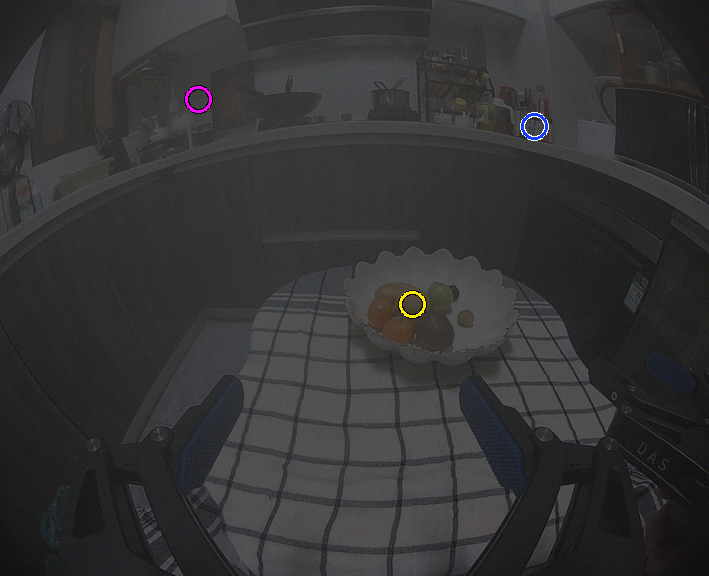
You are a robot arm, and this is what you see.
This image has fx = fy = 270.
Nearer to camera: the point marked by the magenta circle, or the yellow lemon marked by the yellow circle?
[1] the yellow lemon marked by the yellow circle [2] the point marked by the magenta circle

[1]

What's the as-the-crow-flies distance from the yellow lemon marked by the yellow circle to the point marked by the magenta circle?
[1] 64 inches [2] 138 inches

[1]

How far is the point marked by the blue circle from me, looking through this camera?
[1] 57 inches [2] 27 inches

[2]

